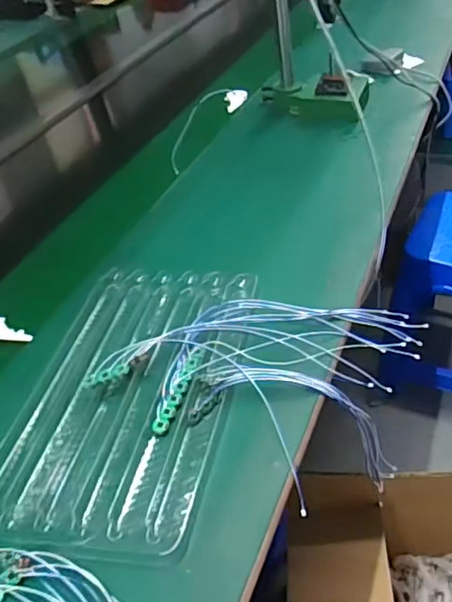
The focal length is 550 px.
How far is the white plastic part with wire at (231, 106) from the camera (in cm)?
112.7
